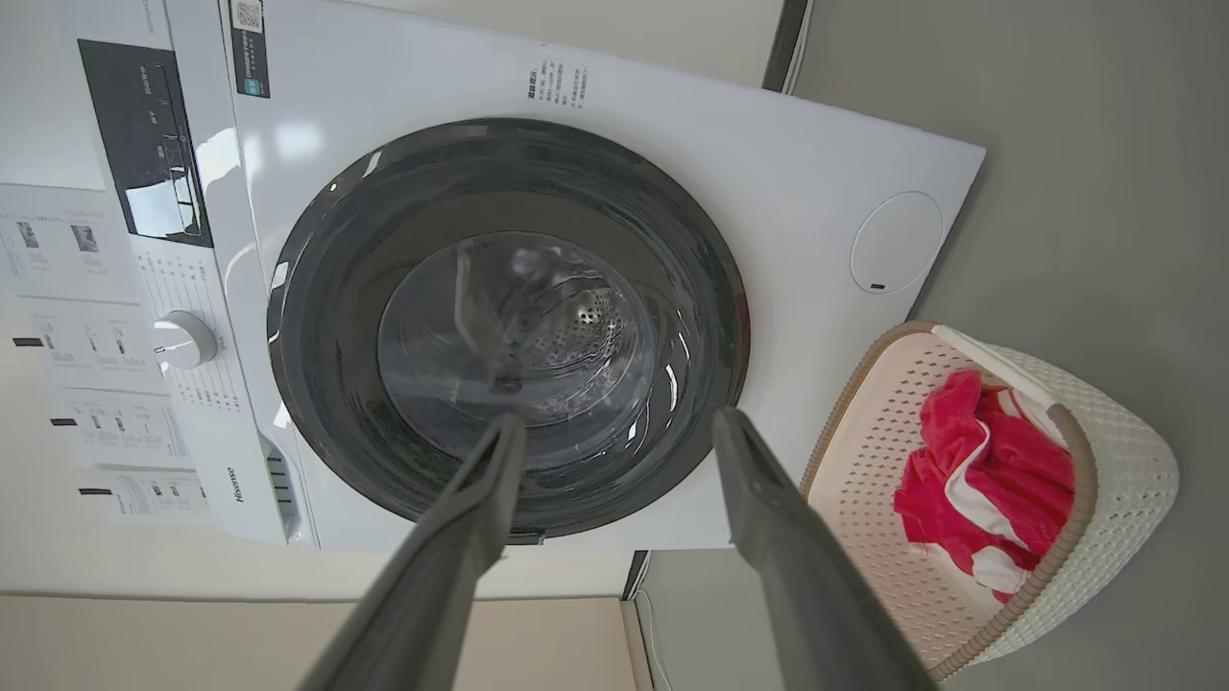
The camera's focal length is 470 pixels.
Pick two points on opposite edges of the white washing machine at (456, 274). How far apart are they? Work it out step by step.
True size ≈ 79.8 cm
Edges: (142, 274), (926, 274)
Size in the image = 926 - 142 = 784 px
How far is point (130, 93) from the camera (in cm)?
35.2
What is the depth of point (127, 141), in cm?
36.9
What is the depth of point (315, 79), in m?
0.359
